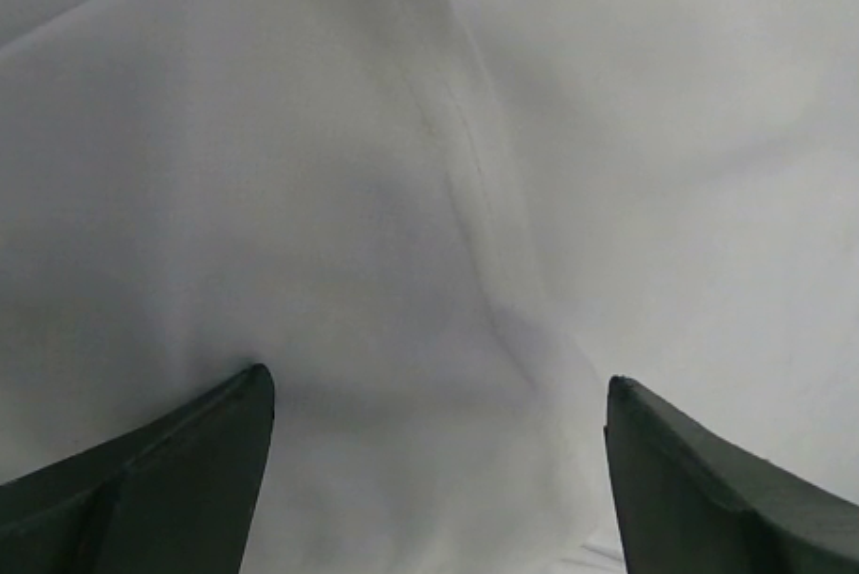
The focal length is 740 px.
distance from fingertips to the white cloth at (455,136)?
roughly 5.2 cm
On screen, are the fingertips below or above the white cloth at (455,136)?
below
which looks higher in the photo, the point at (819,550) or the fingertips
the fingertips
